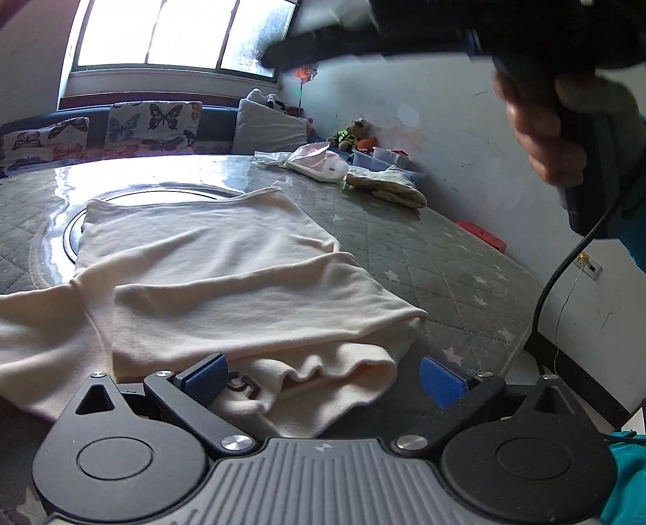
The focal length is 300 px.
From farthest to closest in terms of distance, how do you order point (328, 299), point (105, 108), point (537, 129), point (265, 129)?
point (265, 129), point (105, 108), point (328, 299), point (537, 129)

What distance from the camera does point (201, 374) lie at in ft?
0.368

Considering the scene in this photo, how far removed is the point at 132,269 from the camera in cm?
21.5

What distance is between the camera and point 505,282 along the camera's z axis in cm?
44.0

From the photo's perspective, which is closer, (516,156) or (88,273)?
(88,273)

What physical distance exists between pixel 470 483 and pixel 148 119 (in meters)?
1.949

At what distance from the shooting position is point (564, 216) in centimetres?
120.7

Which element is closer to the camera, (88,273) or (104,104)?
(88,273)

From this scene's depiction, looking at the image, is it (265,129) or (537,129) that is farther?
(265,129)

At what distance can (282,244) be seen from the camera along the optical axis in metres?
0.321

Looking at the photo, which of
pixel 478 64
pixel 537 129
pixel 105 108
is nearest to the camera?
pixel 537 129

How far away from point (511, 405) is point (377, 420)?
109 millimetres

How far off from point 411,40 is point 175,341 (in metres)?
0.221

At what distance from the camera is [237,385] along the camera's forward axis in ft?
0.492

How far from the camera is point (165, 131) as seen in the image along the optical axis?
4.723 feet

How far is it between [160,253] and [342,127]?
225.7 centimetres

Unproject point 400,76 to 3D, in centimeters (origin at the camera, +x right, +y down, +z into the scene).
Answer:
(52.2, -143.8, 167.8)

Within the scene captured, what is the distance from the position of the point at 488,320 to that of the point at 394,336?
169mm

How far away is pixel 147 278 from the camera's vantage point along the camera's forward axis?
0.724 ft

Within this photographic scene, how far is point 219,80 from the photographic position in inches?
83.32

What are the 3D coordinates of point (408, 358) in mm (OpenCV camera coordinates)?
(66, 59, 229)

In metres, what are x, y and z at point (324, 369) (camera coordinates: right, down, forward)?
(-0.001, 0.051, 0.175)

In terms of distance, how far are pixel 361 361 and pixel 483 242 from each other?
1.816ft
